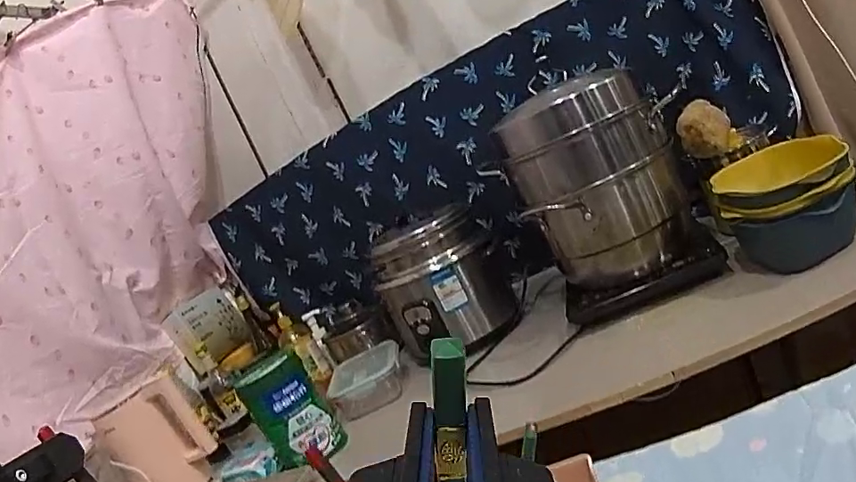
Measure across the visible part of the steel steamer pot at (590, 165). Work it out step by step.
True size ≈ 33.7 cm
Opposite edges: (574, 77), (596, 287)
Size in the image = sqrt((596 - 574)^2 + (287 - 77)^2) = 211 px
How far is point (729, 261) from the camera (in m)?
0.845
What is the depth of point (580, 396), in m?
0.702
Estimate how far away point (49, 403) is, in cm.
78.7
